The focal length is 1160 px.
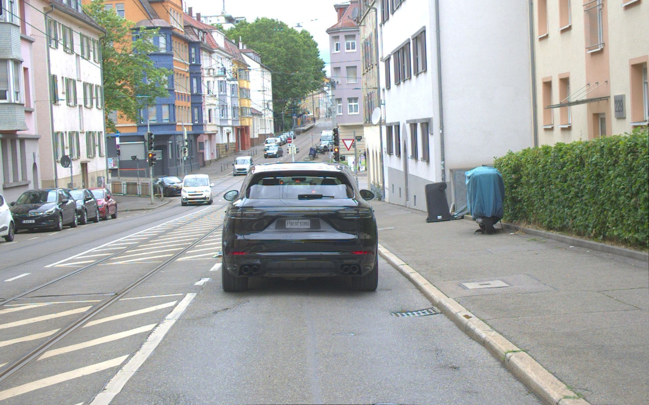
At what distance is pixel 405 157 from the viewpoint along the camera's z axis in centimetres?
4928

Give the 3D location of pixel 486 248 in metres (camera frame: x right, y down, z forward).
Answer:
(2.90, 0.88, 20.46)

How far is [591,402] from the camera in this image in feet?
23.3

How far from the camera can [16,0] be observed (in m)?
48.0

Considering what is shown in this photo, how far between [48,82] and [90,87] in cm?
839

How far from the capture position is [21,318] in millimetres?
13237

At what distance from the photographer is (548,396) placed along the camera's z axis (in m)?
7.48

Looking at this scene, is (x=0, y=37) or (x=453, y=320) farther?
(x=0, y=37)

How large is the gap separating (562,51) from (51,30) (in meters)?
33.2

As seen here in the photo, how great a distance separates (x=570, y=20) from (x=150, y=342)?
74.4ft

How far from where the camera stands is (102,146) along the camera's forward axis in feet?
229

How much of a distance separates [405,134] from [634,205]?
108 ft

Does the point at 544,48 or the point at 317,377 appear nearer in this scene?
the point at 317,377

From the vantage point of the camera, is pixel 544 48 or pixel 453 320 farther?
pixel 544 48

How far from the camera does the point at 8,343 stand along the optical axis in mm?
11213

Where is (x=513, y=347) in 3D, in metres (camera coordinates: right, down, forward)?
(1.54, 1.19, 9.33)

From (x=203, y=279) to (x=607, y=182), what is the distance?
6.22m

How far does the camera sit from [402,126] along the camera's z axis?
49.2 m

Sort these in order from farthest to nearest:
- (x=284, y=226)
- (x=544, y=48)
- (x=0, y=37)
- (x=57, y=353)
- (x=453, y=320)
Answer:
(x=0, y=37)
(x=544, y=48)
(x=284, y=226)
(x=453, y=320)
(x=57, y=353)

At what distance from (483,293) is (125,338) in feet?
14.6

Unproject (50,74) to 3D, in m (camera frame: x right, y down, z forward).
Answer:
(-13.61, -6.17, 58.03)

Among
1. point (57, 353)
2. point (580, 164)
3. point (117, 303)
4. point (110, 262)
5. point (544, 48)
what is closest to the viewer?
point (57, 353)

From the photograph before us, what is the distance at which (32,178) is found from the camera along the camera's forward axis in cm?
5159
